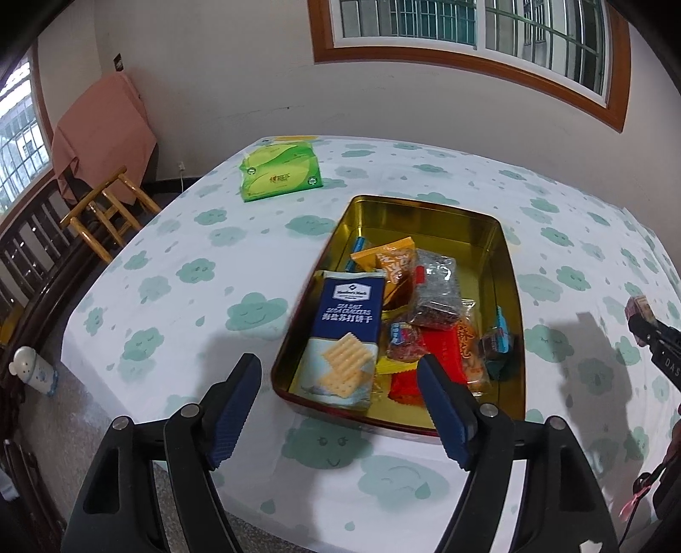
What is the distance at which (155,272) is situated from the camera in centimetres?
31.4

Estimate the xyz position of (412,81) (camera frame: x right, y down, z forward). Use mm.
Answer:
(321, -911, 847)

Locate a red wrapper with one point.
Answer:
[443, 355]

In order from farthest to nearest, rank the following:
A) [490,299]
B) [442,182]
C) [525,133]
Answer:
[525,133] → [442,182] → [490,299]

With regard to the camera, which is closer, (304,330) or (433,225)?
(304,330)

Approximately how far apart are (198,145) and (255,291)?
1.858 metres

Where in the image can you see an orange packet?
(393, 262)

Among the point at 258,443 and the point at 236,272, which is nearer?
the point at 258,443

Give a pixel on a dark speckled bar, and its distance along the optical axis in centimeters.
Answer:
[436,293], 17.7 centimeters

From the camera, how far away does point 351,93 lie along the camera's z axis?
3.238 feet

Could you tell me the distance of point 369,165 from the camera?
0.457 m

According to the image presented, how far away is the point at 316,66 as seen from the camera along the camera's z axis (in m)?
0.920

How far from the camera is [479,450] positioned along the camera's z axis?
55 mm

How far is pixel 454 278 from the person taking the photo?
187 millimetres

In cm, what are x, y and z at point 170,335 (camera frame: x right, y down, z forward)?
(-18.6, 5.1, 24.4)

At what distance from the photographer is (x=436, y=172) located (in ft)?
1.413

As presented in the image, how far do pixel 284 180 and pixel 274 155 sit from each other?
1.95 inches

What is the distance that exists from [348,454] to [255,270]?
22.0 cm

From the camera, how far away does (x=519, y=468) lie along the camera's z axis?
0.135m

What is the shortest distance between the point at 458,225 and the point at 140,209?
8.249 ft
